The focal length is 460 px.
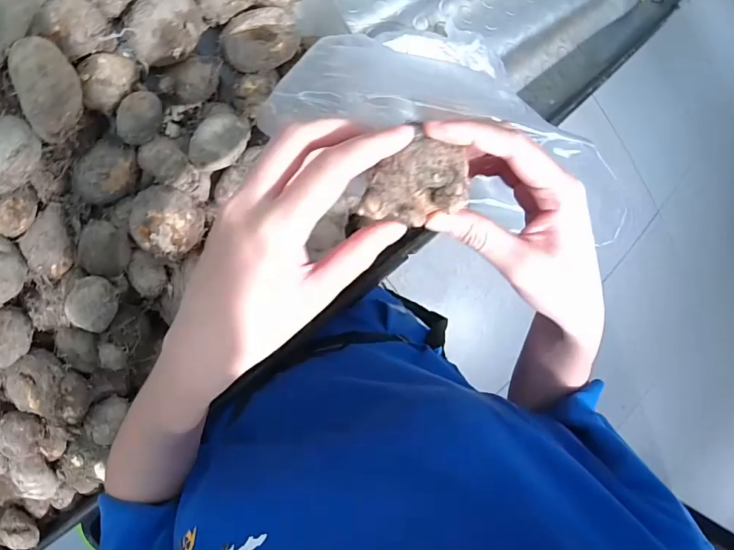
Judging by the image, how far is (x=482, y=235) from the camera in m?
0.213

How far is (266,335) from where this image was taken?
20.2 cm

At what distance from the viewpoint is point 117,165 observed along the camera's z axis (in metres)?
0.312

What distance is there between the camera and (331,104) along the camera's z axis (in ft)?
0.750

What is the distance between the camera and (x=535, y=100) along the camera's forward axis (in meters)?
0.543

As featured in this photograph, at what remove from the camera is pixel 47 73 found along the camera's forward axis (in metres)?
0.222

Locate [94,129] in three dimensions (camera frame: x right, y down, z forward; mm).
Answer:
(-209, -120, 300)

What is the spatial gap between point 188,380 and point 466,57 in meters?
0.381

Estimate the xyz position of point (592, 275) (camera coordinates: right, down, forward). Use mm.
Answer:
(123, -2, 225)

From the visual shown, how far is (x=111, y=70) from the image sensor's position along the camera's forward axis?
276 mm

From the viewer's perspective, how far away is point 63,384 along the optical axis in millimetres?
301

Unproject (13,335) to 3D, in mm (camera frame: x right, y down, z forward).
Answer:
(-274, 45, 275)

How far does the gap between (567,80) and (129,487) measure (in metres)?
0.674

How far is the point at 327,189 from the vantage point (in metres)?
0.181
